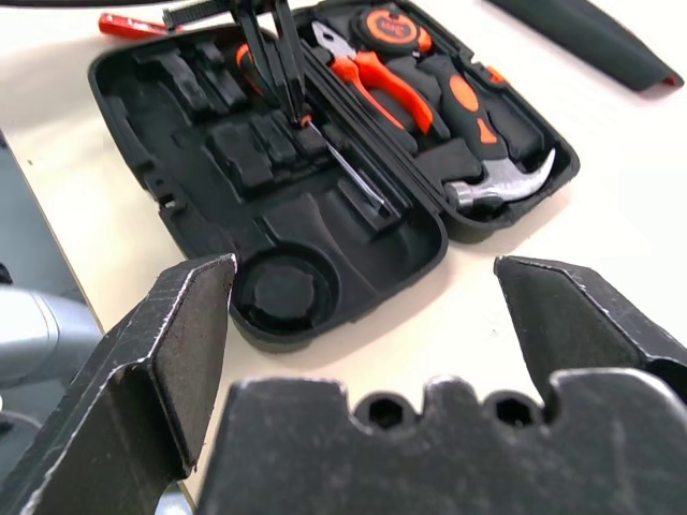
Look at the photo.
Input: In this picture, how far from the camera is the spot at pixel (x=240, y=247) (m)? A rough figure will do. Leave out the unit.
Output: 0.24
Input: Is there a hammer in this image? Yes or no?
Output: Yes
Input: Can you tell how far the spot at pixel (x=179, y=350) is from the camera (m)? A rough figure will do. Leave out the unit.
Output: 0.07
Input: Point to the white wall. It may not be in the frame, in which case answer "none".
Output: none
